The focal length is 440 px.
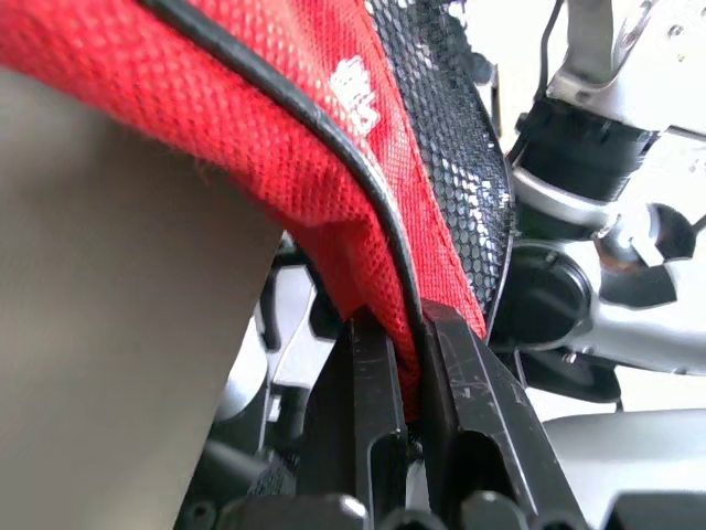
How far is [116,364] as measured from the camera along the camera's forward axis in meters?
0.10

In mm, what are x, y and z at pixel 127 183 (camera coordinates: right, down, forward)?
(-56, -21, 108)

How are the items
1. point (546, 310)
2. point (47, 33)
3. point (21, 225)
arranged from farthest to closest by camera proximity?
point (546, 310) → point (21, 225) → point (47, 33)

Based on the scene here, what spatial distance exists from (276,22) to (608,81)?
0.20 m

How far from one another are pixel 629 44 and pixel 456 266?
6.01 inches

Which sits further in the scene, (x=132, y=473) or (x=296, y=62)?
(x=132, y=473)

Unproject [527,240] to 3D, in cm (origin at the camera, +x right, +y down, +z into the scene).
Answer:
(9.6, -1.5, 23.9)

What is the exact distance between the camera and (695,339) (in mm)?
235

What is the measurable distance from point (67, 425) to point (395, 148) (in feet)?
0.32

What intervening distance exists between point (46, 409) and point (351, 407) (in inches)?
2.92

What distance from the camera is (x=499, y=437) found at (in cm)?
6.0

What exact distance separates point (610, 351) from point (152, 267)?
0.25 meters

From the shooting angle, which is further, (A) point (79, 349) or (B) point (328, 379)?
(A) point (79, 349)

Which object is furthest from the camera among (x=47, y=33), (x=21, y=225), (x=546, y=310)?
(x=546, y=310)

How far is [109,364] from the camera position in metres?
0.10

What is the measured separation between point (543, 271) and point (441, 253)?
0.14 meters

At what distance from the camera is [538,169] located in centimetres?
23.2

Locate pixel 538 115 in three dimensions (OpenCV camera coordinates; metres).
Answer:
(0.097, -0.079, 0.225)

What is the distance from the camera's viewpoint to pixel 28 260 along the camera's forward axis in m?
0.09

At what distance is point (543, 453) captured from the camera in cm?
6.0

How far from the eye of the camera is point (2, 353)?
87 millimetres

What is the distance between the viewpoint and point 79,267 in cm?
9.9

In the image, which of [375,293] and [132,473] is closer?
[375,293]
